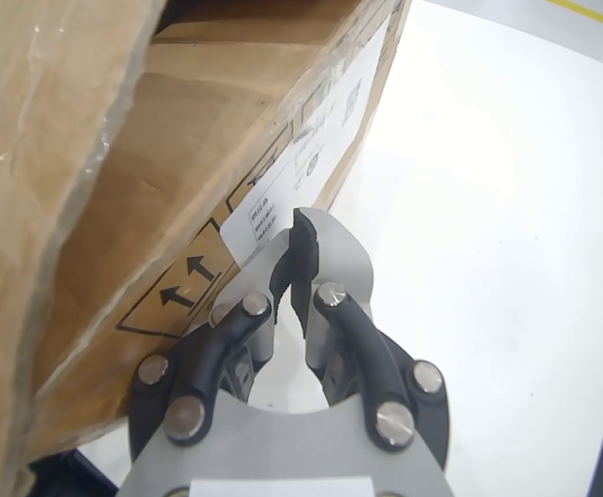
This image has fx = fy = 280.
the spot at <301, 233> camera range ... 10.7 cm
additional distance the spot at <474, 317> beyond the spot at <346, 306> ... 12.9 cm
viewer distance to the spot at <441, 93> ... 28.4 cm
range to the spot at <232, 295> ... 9.4 cm
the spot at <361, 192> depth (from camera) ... 24.9 cm
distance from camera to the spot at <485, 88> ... 28.5 cm
